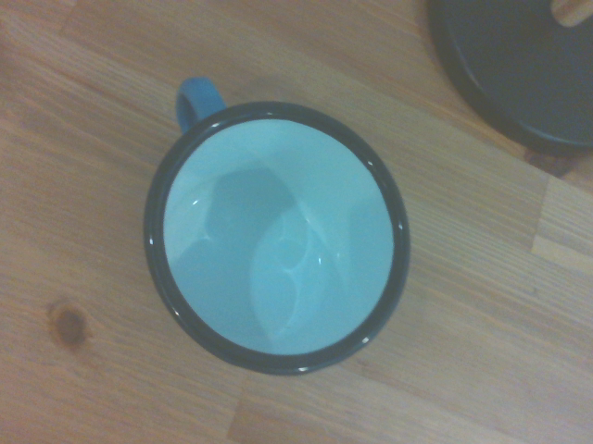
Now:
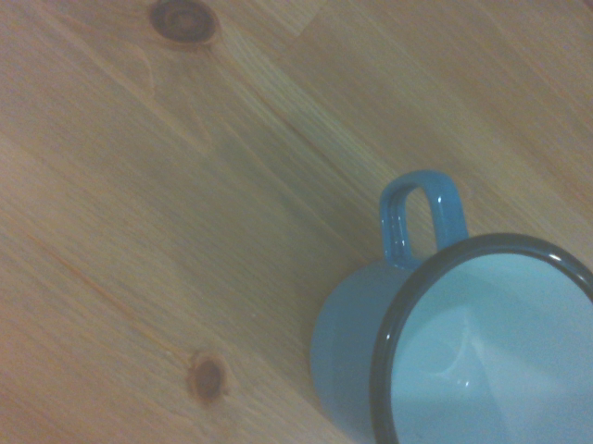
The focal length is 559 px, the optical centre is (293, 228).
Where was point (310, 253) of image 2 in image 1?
[140, 193]
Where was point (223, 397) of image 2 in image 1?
[89, 339]
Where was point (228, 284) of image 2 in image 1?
[66, 240]
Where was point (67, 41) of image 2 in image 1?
out of view
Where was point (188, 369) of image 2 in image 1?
[48, 323]
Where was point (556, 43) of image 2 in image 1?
out of view
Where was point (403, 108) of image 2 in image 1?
[194, 44]
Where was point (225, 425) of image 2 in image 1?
[97, 362]
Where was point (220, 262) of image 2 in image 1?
[53, 222]
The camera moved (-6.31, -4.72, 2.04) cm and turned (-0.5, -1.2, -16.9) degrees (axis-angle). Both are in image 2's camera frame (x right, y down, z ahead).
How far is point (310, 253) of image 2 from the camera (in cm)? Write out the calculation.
Same point in image 1: (140, 193)
Lens distortion: small
With the camera's turn undone = (140, 193) rotated by (0.5, 1.2, 16.9) degrees = (170, 147)
Parallax in x = 170 - 310 = -140 px
Pixels from centre = 170 - 293 = -123 px
Depth = (focal length * move right - pixels from centre * move ahead) / parallax = (559 * (-6.31) - (-123) * 2.04) / (-140) = (-3527.29 - (-250.92)) / (-140) = -3276.37 / (-140) = 23.4 cm
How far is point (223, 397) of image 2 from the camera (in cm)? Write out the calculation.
Same point in image 1: (89, 339)
Lens distortion: small
With the camera's turn undone = (89, 339) rotated by (0.5, 1.2, 16.9) degrees = (80, 271)
Parallax in x = 80 - 223 = -143 px
Pixels from centre = 80 - 293 = -213 px
Depth = (focal length * move right - pixels from centre * move ahead) / parallax = (559 * (-6.31) - (-213) * 2.04) / (-143) = (-3527.29 - (-434.52)) / (-143) = -3092.77 / (-143) = 21.6 cm
